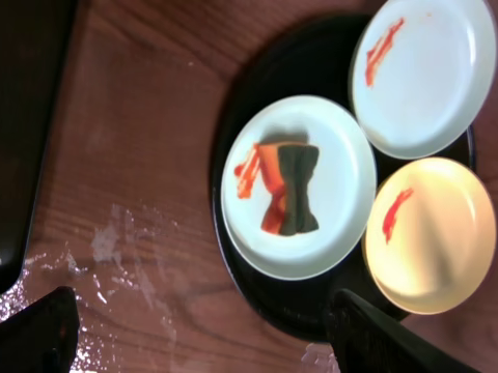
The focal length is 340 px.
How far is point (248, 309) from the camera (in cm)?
35.9
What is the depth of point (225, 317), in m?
0.350
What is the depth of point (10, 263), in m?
0.273
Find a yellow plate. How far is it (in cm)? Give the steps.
Pixel: (431, 234)
Edge pixels: (406, 310), (455, 163)
Size in pixels = √((455 - 406)² + (310 - 163)²) = 155 px
True size ≈ 18.5 cm
Depth = focal length × true size / size in pixels = 340 × 18.5 / 155 = 40.6 cm
